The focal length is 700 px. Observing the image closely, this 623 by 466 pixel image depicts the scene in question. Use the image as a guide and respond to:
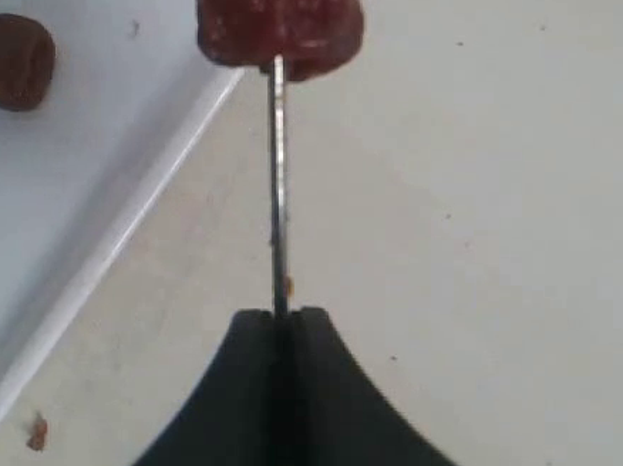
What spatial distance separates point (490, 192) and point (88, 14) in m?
0.133

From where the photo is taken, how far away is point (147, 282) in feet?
0.667

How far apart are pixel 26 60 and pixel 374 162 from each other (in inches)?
4.22

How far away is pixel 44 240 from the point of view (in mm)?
211

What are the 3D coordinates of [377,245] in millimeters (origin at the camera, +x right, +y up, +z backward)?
(18, -3, -190)

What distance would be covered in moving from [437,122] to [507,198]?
0.027 meters

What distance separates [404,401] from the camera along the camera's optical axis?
7.30 inches

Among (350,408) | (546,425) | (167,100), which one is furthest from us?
(167,100)

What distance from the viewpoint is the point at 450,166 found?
187 mm

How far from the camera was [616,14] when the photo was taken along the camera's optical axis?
0.181 metres

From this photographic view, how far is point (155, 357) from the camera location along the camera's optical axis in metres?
0.201

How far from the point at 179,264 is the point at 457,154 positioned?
3.28 inches

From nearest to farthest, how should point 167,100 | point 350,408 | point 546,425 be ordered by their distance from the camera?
1. point 350,408
2. point 546,425
3. point 167,100

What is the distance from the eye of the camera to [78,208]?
209mm

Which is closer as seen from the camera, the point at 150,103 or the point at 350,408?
the point at 350,408

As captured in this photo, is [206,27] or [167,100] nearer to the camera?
[206,27]

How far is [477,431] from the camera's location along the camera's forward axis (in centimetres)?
18.1

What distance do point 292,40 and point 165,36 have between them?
12.4cm

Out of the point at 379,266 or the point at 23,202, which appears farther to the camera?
the point at 23,202

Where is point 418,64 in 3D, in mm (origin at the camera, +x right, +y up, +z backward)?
(29, 46, -191)

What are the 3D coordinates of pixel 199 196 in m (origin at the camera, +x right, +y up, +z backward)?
(-0.032, 0.010, -0.201)

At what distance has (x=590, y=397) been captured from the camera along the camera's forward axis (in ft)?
0.579

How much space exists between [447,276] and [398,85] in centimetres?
5.3
